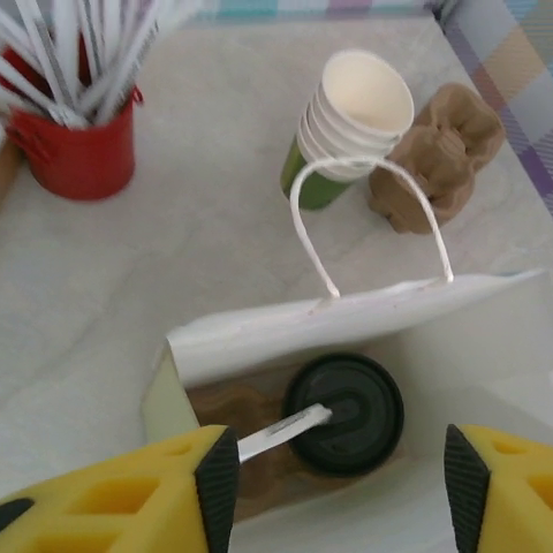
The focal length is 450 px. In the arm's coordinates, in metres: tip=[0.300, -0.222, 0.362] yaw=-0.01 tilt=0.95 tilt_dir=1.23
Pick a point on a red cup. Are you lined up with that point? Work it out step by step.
Red cup: at (80, 164)
Going straight down, the gripper lands at: (169, 473)
Offset right in the image ≈ -0.112 m
Offset up in the image ≈ 0.233 m
Image right, in the arm's axes = (cos(yaw), sin(yaw)) = (cos(-0.01), sin(-0.01)) = (1.000, -0.010)
Image up, in the arm's axes = (-sin(yaw), cos(yaw)) = (0.010, 1.000)
Move = offset right * image right + offset up * image up = -0.112 * (1.000, -0.010) + 0.233 * (0.010, 1.000) = (-0.110, 0.234) m
New position = tip + move = (0.300, -0.222) + (-0.110, 0.234) = (0.190, 0.012) m
Distance to move = sqrt((-0.110)^2 + 0.234^2) = 0.259 m
Lined up (within 0.02 m)? 0.259 >= 0.02, so no
